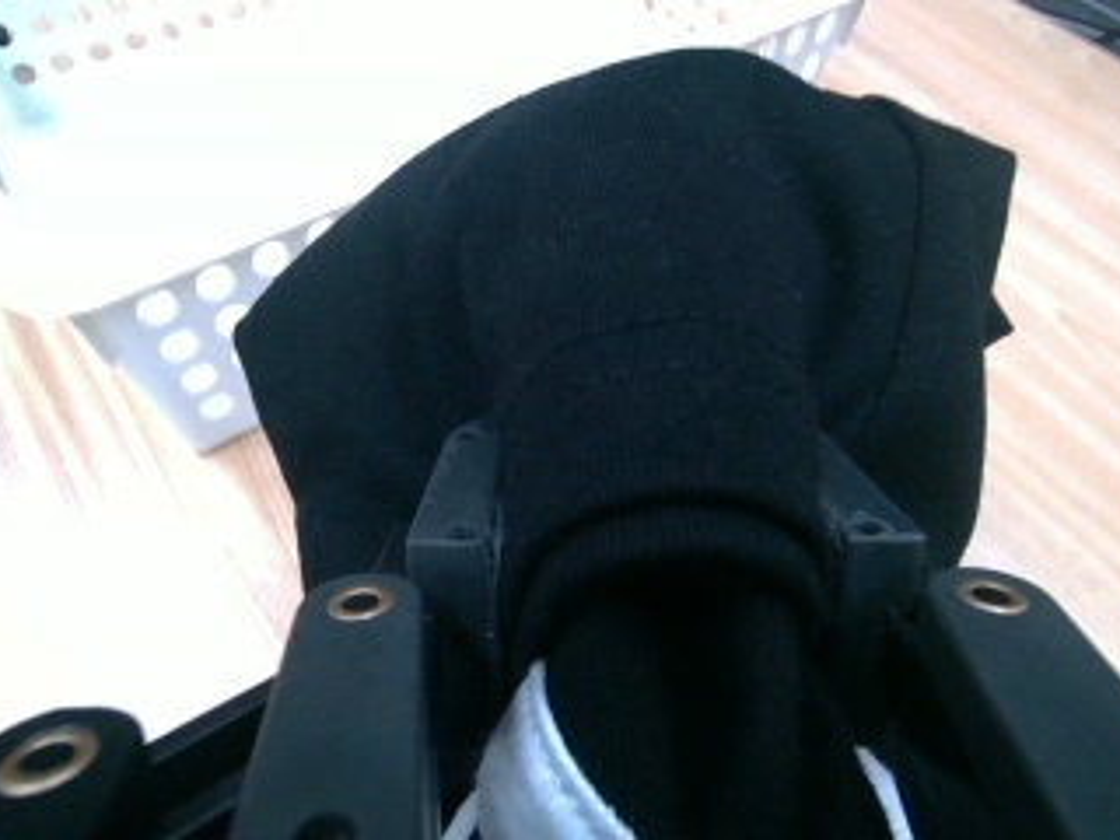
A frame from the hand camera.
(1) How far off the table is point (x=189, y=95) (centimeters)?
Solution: It's 0 cm up.
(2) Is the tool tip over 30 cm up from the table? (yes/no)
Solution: no
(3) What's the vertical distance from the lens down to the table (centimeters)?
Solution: It's 22 cm up.
